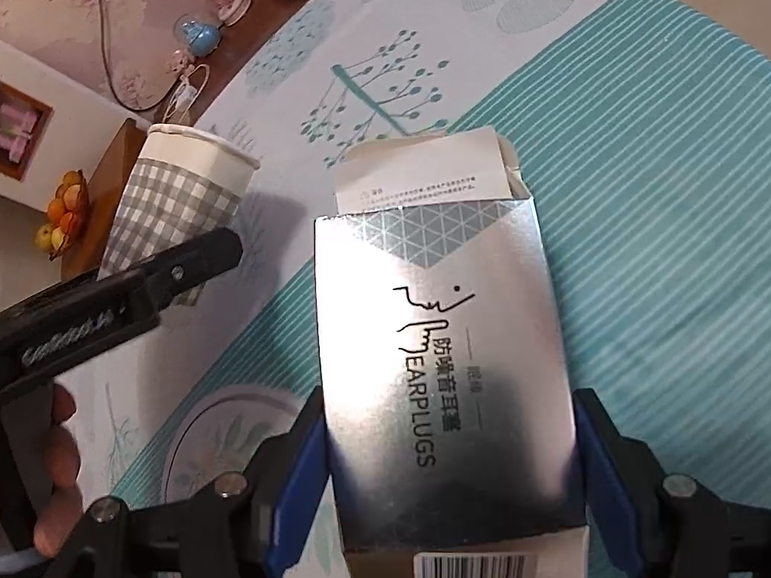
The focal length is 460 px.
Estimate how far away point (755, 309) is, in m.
0.12
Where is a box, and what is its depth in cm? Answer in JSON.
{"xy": [458, 487], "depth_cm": 9.8}
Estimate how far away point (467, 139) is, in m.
0.14
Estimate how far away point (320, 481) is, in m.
0.10
